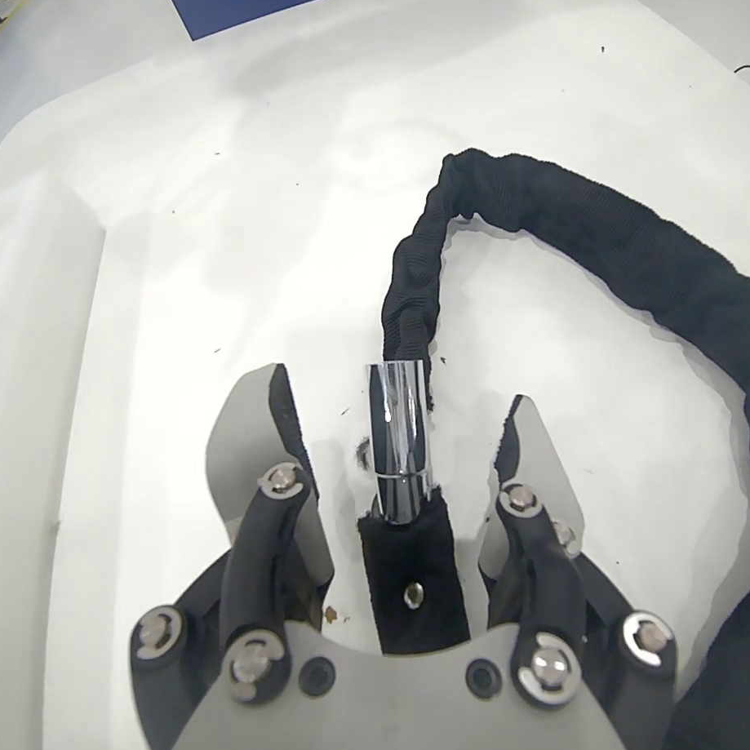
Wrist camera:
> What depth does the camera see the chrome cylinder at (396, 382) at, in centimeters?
around 11.7 centimeters
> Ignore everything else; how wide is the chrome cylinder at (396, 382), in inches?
around 0.7 inches
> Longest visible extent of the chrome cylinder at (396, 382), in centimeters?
around 4.7 centimeters
